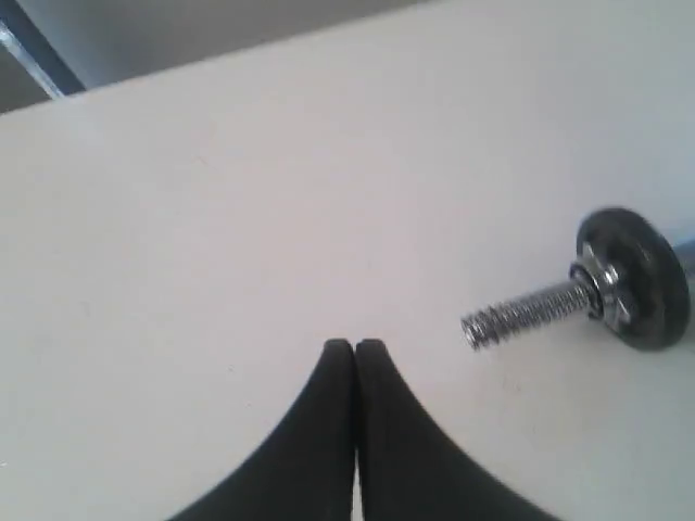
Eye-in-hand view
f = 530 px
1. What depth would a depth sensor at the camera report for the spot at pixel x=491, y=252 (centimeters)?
about 41.0 centimetres
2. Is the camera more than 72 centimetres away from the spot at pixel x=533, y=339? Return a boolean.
false
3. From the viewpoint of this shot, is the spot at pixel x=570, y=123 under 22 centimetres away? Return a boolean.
false
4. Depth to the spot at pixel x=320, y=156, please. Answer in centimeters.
about 50.6 centimetres
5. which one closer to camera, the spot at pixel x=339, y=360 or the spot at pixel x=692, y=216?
the spot at pixel x=339, y=360
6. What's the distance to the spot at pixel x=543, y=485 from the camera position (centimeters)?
about 31.5 centimetres
